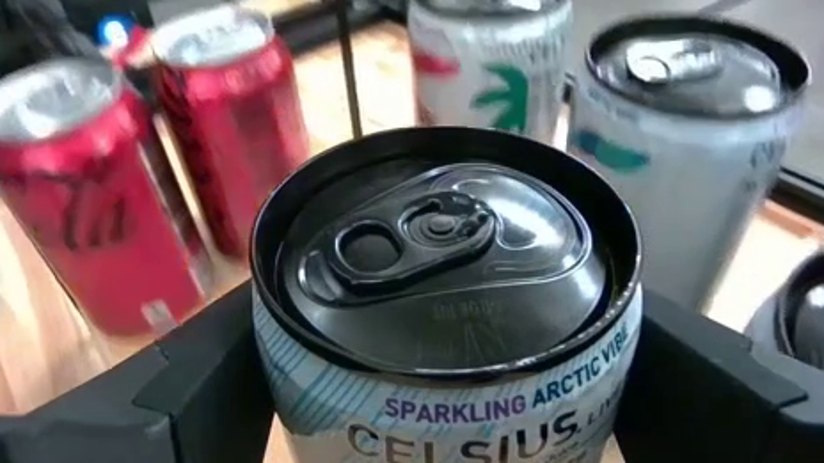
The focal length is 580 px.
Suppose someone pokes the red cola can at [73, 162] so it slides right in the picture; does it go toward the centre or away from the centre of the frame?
toward the centre
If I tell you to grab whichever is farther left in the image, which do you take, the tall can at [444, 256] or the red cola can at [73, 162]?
the red cola can
